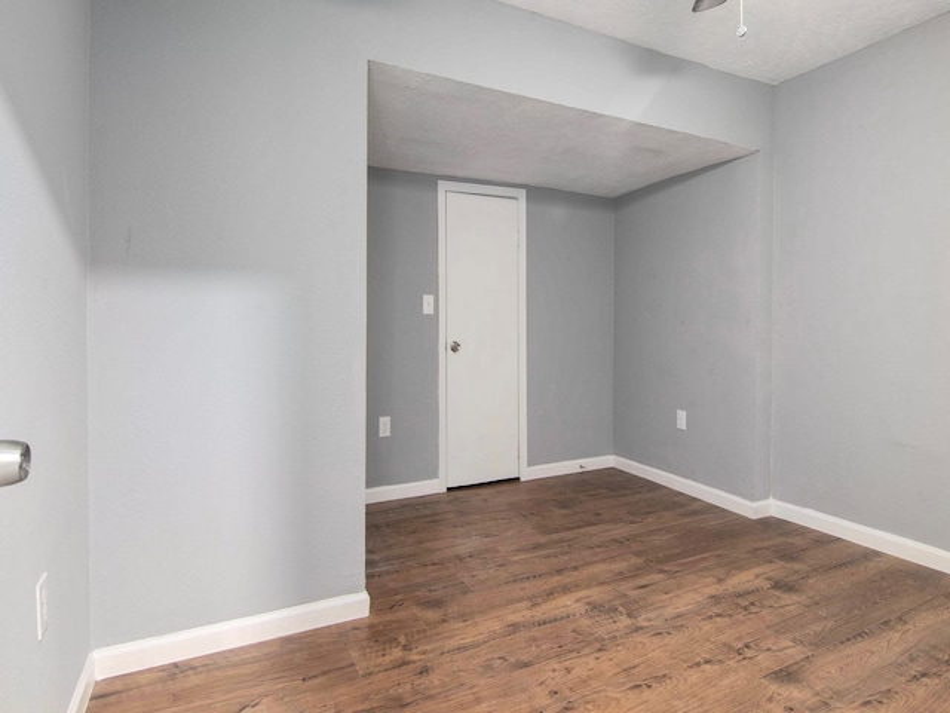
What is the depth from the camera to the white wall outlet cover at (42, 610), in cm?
111.7
